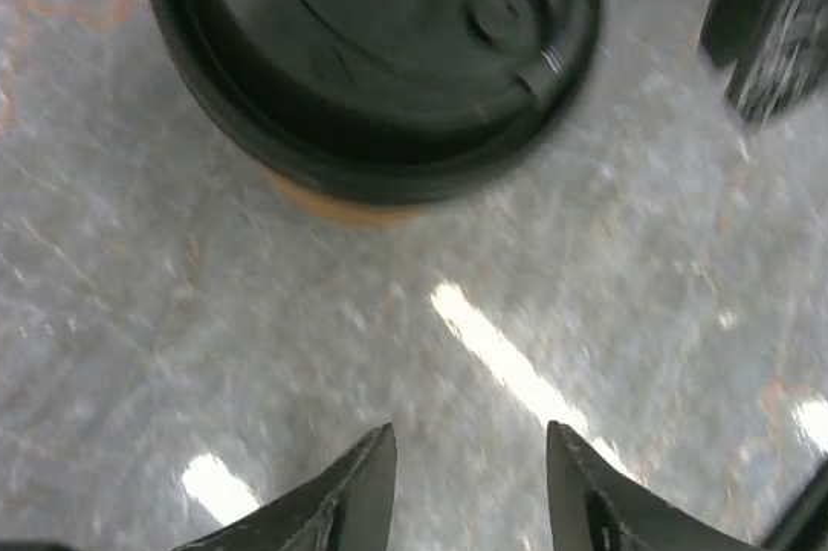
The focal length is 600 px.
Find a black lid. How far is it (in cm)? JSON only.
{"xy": [373, 99], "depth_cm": 9.9}
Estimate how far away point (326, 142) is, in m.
0.105
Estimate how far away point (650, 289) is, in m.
0.232
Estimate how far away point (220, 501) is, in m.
0.190
